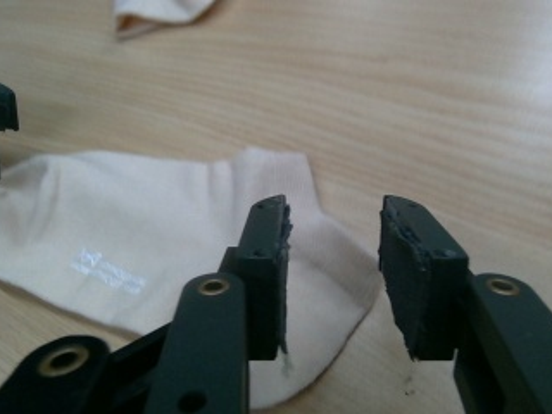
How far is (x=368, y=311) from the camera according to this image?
0.127 metres

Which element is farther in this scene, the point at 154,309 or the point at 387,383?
the point at 154,309

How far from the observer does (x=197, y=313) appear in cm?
6.4

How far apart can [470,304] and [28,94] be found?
0.290 m

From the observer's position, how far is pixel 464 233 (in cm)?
13.4

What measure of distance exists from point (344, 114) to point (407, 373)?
0.389 ft

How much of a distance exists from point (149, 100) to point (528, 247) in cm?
20.4

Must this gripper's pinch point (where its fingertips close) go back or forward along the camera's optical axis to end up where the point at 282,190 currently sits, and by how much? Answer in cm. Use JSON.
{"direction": "forward", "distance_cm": 5.2}

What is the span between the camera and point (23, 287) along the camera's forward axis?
16.9cm

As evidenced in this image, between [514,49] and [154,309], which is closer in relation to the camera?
[154,309]

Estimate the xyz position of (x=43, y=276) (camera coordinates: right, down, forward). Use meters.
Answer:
(-0.100, 0.030, 0.169)

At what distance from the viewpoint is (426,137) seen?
0.532ft

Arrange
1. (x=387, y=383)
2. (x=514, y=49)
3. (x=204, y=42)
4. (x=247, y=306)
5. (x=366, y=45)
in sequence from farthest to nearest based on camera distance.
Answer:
(x=204, y=42) → (x=366, y=45) → (x=514, y=49) → (x=387, y=383) → (x=247, y=306)

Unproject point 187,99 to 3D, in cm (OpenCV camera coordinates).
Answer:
(-5.0, -6.1, 21.6)

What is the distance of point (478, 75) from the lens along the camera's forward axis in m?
0.175

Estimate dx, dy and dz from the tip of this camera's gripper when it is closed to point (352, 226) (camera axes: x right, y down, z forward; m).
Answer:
(0.013, -0.001, 0.036)

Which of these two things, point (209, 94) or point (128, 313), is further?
point (209, 94)

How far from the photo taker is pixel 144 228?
0.168 metres

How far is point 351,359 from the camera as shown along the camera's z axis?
121 millimetres

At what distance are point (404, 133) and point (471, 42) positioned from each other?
0.073m

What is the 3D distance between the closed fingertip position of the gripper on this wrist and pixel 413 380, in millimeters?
52

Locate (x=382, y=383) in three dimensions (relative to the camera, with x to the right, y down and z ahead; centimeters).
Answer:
(3.3, 5.5, 11.4)

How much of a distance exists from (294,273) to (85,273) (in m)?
0.091

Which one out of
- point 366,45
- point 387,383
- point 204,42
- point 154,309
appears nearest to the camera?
point 387,383

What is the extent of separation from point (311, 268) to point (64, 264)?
109 millimetres

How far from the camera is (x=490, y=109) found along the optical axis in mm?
162

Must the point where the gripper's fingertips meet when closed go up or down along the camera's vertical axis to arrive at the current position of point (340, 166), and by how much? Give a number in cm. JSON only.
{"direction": "up", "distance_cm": 2.6}
